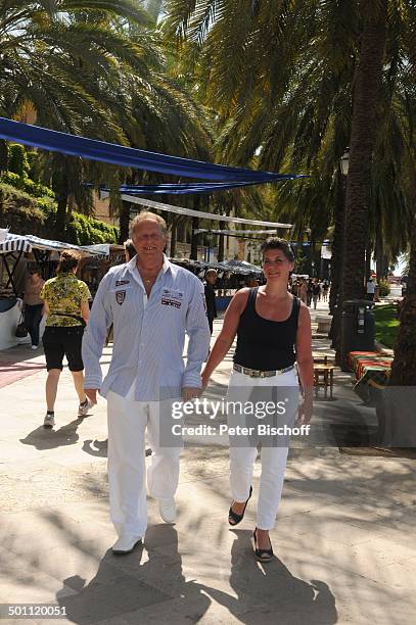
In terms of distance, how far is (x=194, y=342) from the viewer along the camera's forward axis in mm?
4473

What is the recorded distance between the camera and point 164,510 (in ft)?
15.4

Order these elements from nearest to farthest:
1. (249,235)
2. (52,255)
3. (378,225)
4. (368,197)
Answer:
(368,197)
(52,255)
(378,225)
(249,235)

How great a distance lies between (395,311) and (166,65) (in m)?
21.0

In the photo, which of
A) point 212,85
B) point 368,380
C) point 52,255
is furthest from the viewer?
point 52,255

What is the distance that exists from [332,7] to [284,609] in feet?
32.2

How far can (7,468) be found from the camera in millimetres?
5992

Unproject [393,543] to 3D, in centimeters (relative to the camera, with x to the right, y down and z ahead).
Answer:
(104, 130, 464)

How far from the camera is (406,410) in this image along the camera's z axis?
732cm

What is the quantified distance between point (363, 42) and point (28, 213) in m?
16.5

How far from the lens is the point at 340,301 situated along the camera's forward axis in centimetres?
1559

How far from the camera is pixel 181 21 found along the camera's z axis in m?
11.9

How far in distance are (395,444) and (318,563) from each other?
10.4ft

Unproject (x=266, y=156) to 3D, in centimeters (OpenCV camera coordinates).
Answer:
(130, -347, 1833)

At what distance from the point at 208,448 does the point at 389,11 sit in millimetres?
8663

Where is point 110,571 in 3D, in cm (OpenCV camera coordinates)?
(-48, 128, 406)

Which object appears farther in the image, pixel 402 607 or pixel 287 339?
pixel 287 339

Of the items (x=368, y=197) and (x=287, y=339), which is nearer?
(x=287, y=339)

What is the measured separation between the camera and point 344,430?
8156 millimetres

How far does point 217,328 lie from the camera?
2303 centimetres

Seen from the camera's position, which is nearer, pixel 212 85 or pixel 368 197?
pixel 212 85

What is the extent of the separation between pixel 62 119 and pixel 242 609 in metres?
11.6

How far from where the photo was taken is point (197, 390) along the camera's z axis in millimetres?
4395
